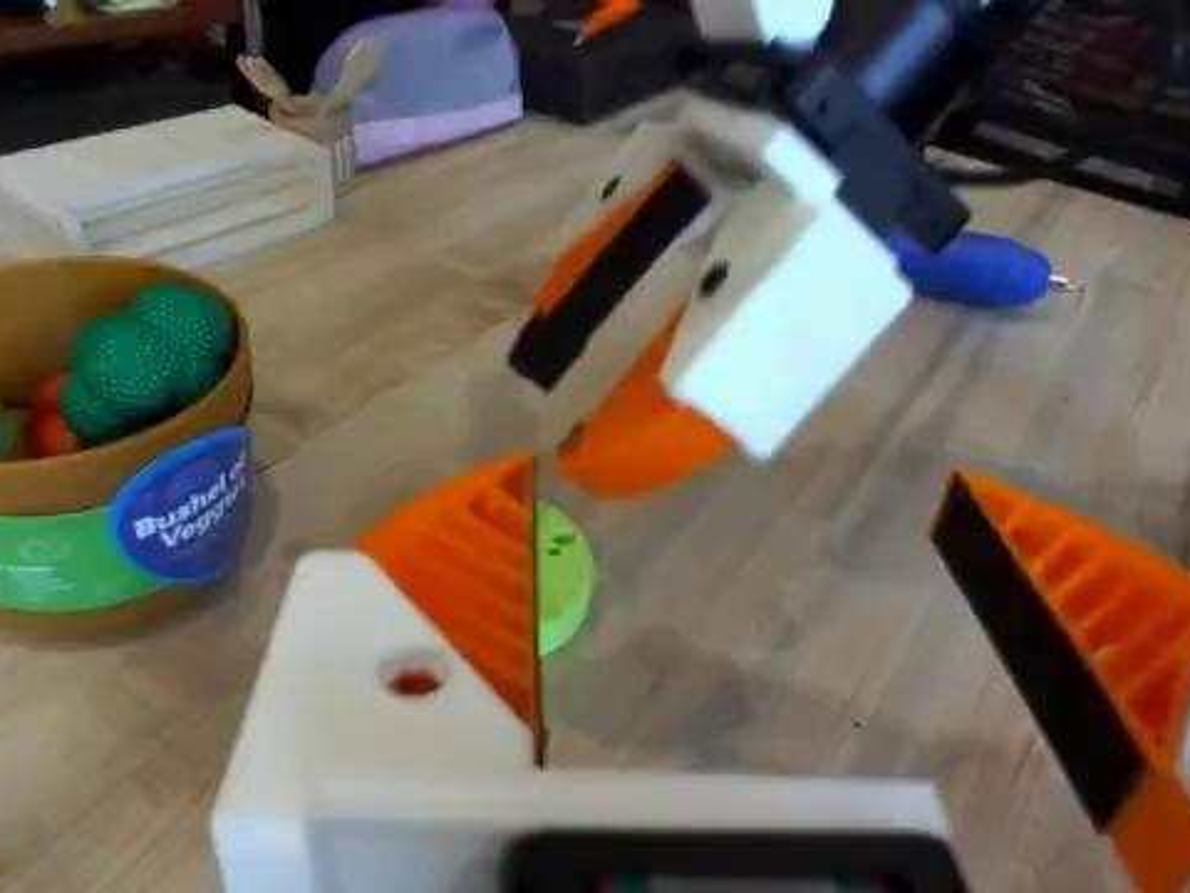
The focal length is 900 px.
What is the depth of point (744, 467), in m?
0.469
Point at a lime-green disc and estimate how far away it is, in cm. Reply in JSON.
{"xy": [564, 544], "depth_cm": 39.4}
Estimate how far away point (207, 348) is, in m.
0.343
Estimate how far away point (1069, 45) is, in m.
1.563
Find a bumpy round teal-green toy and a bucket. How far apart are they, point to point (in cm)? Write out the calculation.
Bumpy round teal-green toy: pixel (149, 350), depth ~ 33.1 cm
Bucket: pixel (40, 566), depth ~ 31.5 cm
Difference across the image ~ 8.3 cm
Depth difference = 33.1 - 31.5 = 1.6 cm
Distance = sqrt(difference across the image**2 + depth difference**2) = sqrt(8.3**2 + 1.6**2) = 8.5 cm
